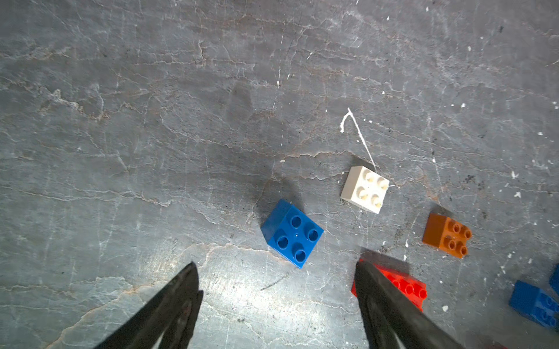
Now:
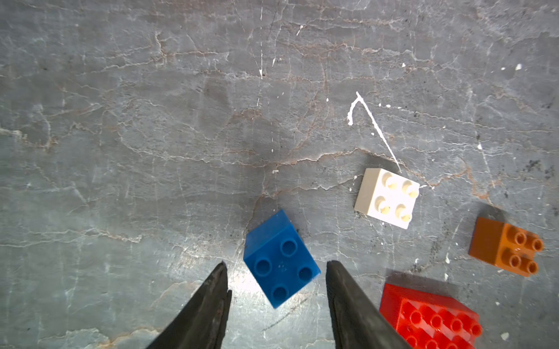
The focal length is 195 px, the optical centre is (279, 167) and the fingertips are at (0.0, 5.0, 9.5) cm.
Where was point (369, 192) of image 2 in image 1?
[352, 183]
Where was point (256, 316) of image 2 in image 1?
[257, 276]
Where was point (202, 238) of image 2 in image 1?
[220, 208]
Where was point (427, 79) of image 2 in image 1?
[399, 105]
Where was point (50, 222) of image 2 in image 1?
[94, 182]
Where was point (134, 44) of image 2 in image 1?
[180, 47]
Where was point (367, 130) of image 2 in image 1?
[354, 137]
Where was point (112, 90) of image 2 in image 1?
[159, 80]
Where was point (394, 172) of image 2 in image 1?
[372, 170]
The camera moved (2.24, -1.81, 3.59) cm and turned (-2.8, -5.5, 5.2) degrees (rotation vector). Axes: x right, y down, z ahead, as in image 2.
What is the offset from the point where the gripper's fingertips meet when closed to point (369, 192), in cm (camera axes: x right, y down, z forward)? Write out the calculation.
In image 1: (352, 183)
Lens distortion: small
Without the rotation = (352, 183) rotated by (2.8, 5.5, -5.2) degrees = (375, 166)
Parallax in y = 166 - 192 = -26 px
Pixels from centre = 166 - 167 = -1 px
Depth = (focal length * move down - pixels from centre * move ahead) / parallax = (195 * (-1.81) - (-1) * 3.59) / (-26) = (-352.95 - (-3.59)) / (-26) = -349.36 / (-26) = 13.4 cm
Right of the camera = (x - centre x) * depth / focal length = (369 - 279) * 13.4 / 195 = 6.2 cm
Down from the camera = (y - centre y) * depth / focal length = (192 - 167) * 13.4 / 195 = 1.7 cm
From the fingertips = (right, down, depth) - fingertips = (6.2, 1.7, 13.4) - (0.0, 5.0, 9.5) = (6.2, -3.3, 3.9) cm
Would the fingertips close on that exact spot? no
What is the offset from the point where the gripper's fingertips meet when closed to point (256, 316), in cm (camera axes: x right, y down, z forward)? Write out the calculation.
In image 1: (257, 276)
Lens distortion: small
Without the rotation = (257, 276) rotated by (2.8, 5.5, -5.2) degrees = (285, 264)
Parallax in y = 264 - 316 = -52 px
Pixels from centre = 264 - 167 = 97 px
Depth = (focal length * move down - pixels from centre * move ahead) / parallax = (195 * (-1.81) - 97 * 3.59) / (-52) = (-352.95 - 348.23) / (-52) = -701.18 / (-52) = 13.5 cm
Right of the camera ~ -1.6 cm
Down from the camera ~ 9.7 cm
From the fingertips = (right, down, depth) - fingertips = (-1.6, 9.7, 13.5) - (0.0, 5.0, 9.5) = (-1.6, 4.7, 4.0) cm
Would the fingertips close on that exact spot? no
